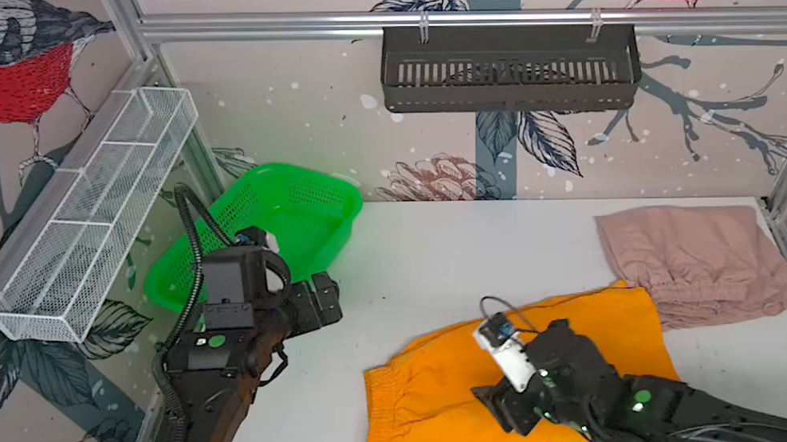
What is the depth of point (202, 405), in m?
0.503
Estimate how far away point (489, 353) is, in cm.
69.3
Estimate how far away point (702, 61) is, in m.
1.027
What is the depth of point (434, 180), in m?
1.223
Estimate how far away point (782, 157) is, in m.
1.181
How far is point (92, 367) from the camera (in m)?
0.856
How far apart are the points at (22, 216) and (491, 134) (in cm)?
75.7
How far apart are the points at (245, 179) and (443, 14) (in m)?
0.527
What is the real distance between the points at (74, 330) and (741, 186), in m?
1.183
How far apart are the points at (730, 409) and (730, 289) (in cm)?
55.9
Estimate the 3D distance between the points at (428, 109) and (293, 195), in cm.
41.5
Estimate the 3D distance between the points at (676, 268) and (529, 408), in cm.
53.0
